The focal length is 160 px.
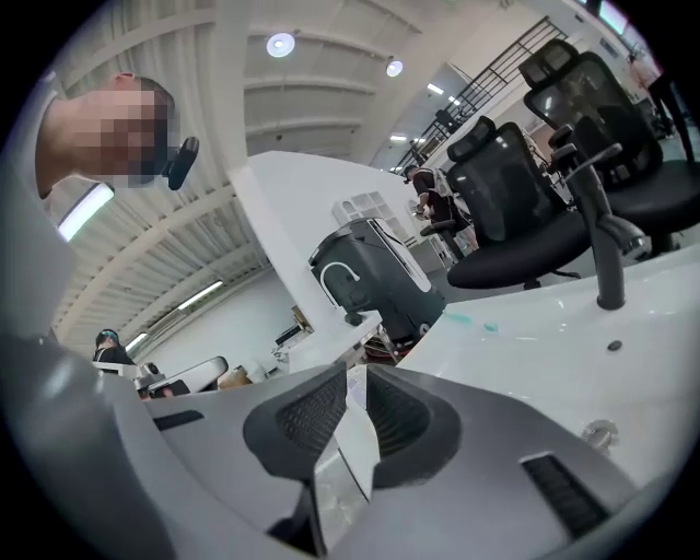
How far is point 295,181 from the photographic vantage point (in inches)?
100.25

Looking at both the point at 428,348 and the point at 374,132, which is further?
the point at 374,132

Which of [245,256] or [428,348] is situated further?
[245,256]

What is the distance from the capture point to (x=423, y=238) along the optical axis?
2.276 metres

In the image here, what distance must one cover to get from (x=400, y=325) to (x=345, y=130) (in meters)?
7.366

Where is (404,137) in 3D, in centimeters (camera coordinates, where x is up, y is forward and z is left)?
(570.9, 508.6, -201.5)

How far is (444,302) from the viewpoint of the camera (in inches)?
57.31

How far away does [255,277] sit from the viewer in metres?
4.115

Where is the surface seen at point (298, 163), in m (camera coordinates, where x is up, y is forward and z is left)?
(2.277, 2.672, 1.056)

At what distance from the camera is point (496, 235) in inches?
28.10

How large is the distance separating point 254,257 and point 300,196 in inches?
81.99

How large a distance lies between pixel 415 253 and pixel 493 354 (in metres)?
3.031

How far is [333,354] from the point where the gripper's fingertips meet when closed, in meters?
0.584

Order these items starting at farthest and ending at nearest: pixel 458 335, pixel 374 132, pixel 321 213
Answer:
pixel 374 132
pixel 321 213
pixel 458 335

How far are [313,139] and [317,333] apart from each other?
6.664m

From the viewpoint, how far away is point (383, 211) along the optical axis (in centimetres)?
286.8

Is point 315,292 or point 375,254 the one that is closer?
point 375,254

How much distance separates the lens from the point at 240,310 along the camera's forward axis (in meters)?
3.900

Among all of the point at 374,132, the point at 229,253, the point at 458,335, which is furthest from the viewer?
the point at 374,132

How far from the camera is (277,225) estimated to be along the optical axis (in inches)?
55.11

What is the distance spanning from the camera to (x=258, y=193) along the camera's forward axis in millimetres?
1382

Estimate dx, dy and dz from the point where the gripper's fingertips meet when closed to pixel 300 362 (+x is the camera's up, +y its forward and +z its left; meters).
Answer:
(-0.386, 0.711, 0.279)

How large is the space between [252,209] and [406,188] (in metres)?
3.682

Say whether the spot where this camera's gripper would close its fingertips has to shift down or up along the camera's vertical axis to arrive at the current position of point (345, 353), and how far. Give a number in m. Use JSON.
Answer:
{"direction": "down", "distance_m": 0.251}

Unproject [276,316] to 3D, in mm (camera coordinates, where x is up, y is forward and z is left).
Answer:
(-963, 4247, 2122)

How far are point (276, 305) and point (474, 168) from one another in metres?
4.764

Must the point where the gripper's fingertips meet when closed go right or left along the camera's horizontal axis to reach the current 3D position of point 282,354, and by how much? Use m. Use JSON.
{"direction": "left", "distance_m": 0.656}
